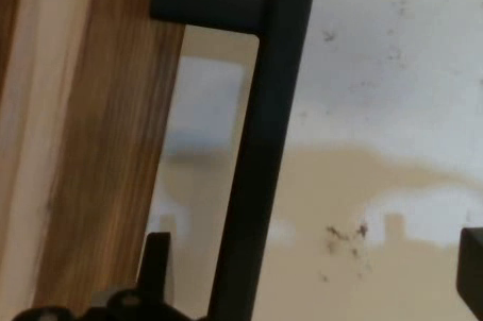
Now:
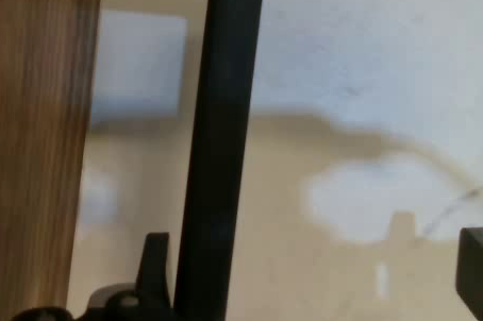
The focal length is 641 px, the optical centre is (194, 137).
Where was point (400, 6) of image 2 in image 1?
out of view
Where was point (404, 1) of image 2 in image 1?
out of view
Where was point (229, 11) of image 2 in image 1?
moved
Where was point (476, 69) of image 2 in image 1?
out of view
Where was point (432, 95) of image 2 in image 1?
out of view
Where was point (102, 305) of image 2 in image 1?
on the gripper
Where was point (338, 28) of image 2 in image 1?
out of view
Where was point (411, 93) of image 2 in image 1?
out of view
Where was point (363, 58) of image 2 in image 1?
out of view
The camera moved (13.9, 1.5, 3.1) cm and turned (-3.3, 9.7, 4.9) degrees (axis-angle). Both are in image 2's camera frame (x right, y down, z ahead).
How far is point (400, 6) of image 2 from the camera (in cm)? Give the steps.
Same point in image 1: out of view, so can't triangulate
Depth ≈ 24.1 cm
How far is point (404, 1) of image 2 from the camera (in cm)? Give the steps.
Same point in image 1: out of view, so can't triangulate
Depth ≈ 24.0 cm
